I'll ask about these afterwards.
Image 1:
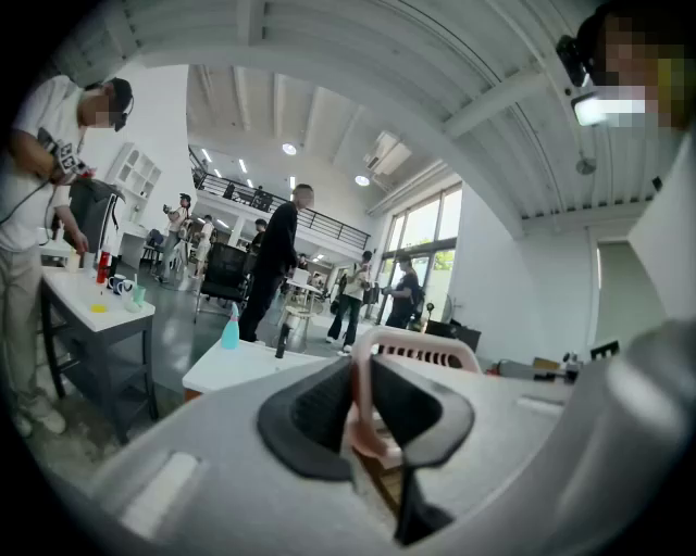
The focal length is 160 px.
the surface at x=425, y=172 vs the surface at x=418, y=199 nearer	the surface at x=425, y=172
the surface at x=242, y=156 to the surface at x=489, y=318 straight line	969 centimeters
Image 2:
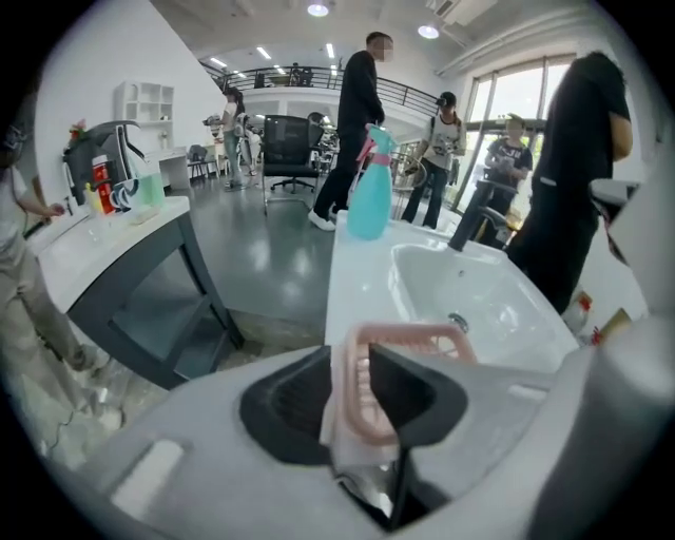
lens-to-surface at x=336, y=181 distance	118 centimeters
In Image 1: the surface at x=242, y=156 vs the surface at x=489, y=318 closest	the surface at x=489, y=318
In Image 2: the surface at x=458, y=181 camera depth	392 centimeters
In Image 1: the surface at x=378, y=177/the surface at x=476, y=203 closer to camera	the surface at x=476, y=203
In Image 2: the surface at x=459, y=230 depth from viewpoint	35 centimeters
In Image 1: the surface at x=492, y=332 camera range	204 centimeters
